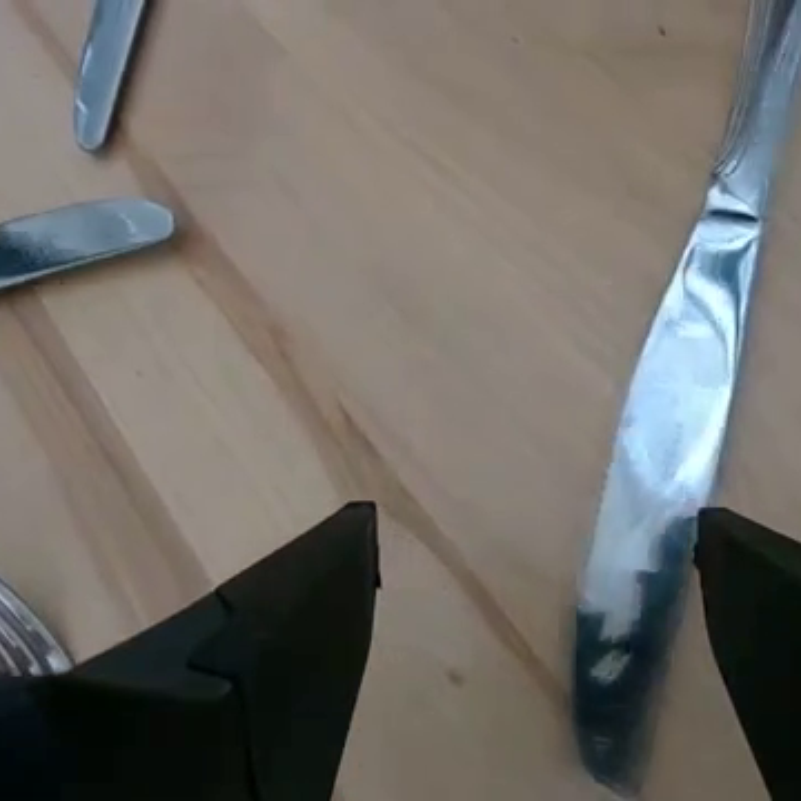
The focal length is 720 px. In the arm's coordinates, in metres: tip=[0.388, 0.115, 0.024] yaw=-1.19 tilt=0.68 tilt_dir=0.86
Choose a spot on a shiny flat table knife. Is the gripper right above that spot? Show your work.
Shiny flat table knife: at (670, 466)
Spot straight below the gripper: (584, 536)
Error right in the image ≈ 0.016 m
Error up in the image ≈ 0.013 m
Image right, in the arm's axes = (cos(yaw), sin(yaw)) = (cos(-1.19), sin(-1.19)) = (0.372, -0.928)
Image up, in the arm's axes = (-sin(yaw), cos(yaw)) = (0.928, 0.372)
Move = error right × image right + error up × image up = 0.016 × (0.372, -0.928) + 0.013 × (0.928, 0.372) = (0.018, -0.010) m
Goal = tip + move = (0.388, 0.115) + (0.018, -0.010) = (0.406, 0.105) m
Distance to move = √(0.018² + (-0.010)²) = 0.021 m
Lined up (within 0.02 m)? 0.021 ≥ 0.02, so no
